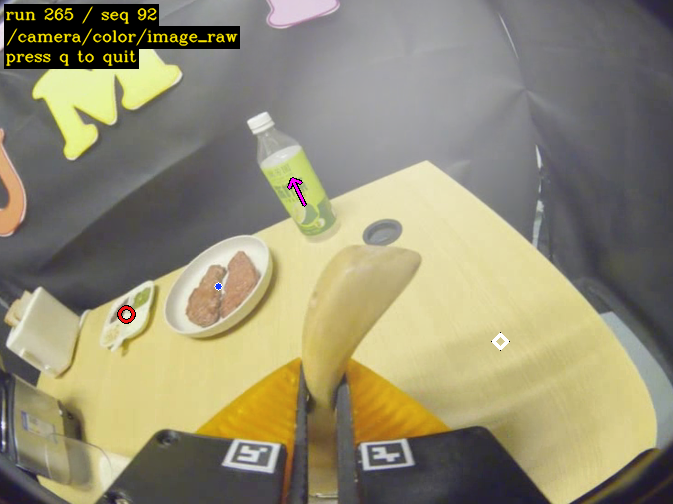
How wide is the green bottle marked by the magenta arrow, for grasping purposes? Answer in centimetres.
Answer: 6.4 centimeters
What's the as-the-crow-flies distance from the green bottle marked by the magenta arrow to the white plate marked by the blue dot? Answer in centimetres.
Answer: 21.9 centimeters
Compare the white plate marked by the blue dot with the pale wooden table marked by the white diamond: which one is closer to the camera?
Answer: the pale wooden table
